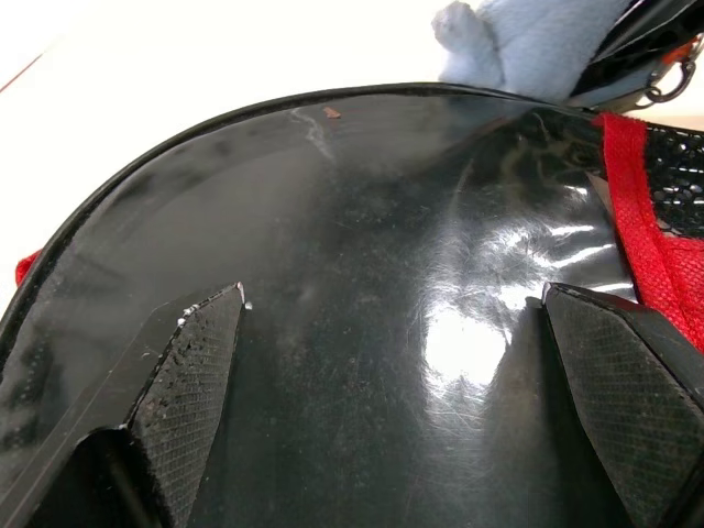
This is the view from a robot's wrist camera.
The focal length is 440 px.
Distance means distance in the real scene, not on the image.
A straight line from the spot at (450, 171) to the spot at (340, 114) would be 4.4 cm long.
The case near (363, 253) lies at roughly 11.8 cm from the camera.
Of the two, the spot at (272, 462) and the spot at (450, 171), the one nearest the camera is the spot at (272, 462).
